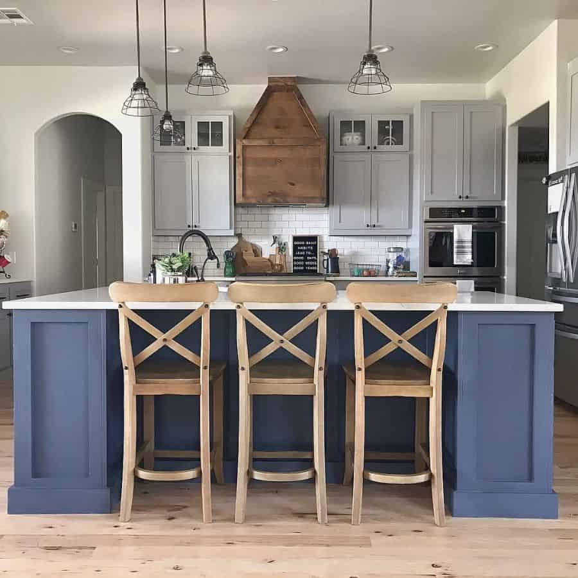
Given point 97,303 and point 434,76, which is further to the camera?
point 434,76

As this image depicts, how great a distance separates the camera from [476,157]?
19.2 feet

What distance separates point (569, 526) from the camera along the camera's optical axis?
2.59 m

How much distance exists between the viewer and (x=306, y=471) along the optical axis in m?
2.62

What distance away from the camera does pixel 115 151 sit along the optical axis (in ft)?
26.9

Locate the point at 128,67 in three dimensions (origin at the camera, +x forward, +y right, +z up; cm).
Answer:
(578, -152, 210)

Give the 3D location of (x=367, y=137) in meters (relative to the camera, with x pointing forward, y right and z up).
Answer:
(6.07, 0.78, 1.51)

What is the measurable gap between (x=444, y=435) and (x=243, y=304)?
3.83 feet

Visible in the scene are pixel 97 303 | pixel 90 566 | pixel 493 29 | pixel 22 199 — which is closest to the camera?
pixel 90 566

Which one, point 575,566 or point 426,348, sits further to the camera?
point 426,348

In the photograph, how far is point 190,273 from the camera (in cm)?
521

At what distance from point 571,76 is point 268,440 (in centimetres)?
355

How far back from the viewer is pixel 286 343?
2.52 meters

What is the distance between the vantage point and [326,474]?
3.07 metres

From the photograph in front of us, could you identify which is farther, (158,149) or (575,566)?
(158,149)

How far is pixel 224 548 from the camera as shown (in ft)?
7.75

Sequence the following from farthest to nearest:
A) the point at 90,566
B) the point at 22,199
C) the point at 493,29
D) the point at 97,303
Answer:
the point at 22,199 → the point at 493,29 → the point at 97,303 → the point at 90,566

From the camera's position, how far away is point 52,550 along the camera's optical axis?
237cm

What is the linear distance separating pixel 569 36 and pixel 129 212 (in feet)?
13.2

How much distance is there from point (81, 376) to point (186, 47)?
3.53 m

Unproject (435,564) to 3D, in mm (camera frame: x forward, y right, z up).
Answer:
(2244, 539, -1012)

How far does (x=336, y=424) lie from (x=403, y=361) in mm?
461

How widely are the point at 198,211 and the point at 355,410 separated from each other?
379 cm
